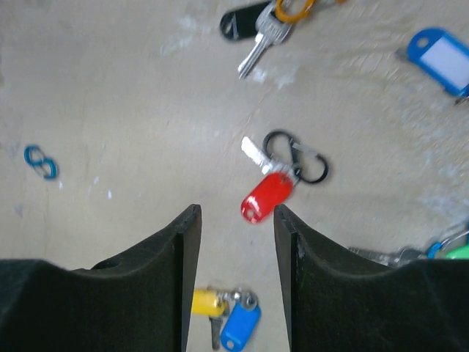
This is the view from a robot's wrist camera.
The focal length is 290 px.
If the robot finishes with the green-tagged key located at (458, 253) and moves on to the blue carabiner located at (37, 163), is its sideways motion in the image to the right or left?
left

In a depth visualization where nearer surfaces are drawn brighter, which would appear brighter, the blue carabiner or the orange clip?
the orange clip

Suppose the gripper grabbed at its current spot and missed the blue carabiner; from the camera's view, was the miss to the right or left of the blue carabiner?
right

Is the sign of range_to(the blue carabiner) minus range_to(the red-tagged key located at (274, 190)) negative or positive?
positive

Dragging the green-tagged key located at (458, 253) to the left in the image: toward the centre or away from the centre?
toward the centre

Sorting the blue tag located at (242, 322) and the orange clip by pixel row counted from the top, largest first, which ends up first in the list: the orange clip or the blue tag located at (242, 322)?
the blue tag

